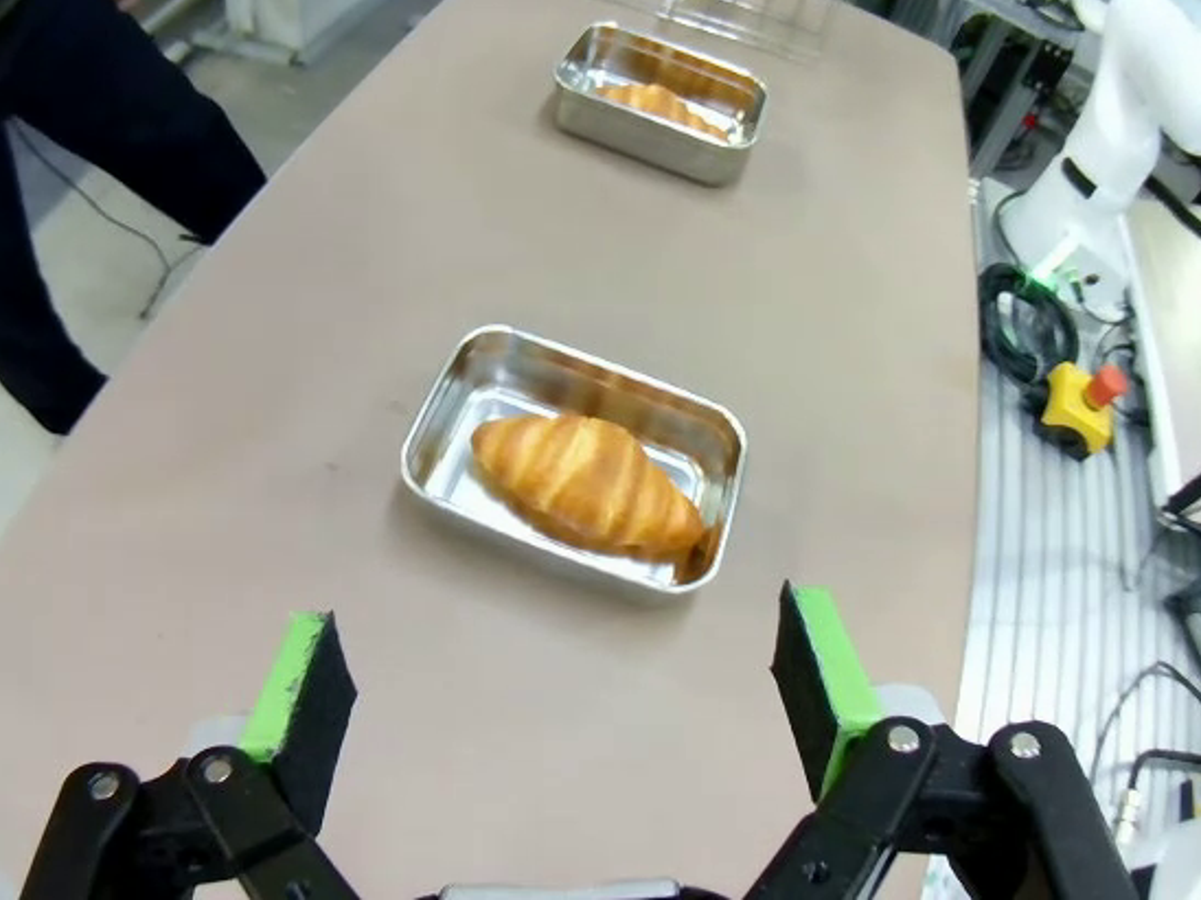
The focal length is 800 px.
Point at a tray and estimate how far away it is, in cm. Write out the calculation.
Position in the image: (502, 373)
Edge pixels: (541, 560), (615, 363)
Apparent size = sqrt((615 - 541)^2 + (560 - 363)^2) = 210 px
Physical size ≈ 12.5 cm
Distance from the camera = focal length * physical size / apparent size = 800 * 12.5 / 210 = 47.6 cm
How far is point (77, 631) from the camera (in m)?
0.389
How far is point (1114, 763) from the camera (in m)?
0.547
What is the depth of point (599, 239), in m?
0.614
